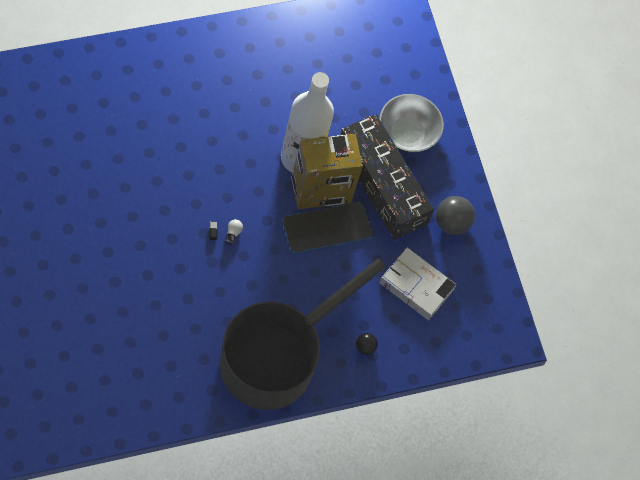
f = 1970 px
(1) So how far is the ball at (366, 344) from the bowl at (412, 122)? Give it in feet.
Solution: About 1.6 feet apart.
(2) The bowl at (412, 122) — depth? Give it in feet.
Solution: The bowl at (412, 122) sits about 12.3 feet away.
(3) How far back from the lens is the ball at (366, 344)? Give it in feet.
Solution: The camera is 11.5 feet from the ball at (366, 344).
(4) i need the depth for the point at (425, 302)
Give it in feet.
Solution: The camera is 11.7 feet from the point at (425, 302).
